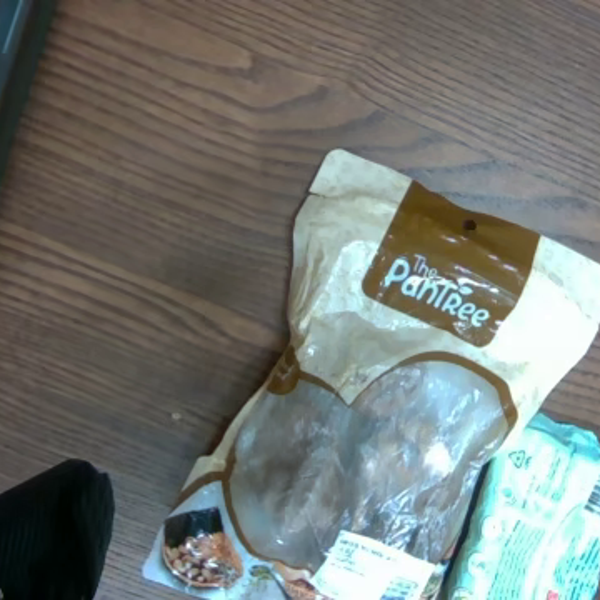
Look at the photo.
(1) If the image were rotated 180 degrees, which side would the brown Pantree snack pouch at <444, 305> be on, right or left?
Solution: left
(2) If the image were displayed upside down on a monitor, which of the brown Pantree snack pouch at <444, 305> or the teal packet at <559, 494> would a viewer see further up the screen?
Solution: the teal packet
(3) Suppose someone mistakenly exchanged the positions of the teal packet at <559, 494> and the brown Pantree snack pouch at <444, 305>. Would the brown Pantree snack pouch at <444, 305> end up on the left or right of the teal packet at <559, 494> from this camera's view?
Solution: right
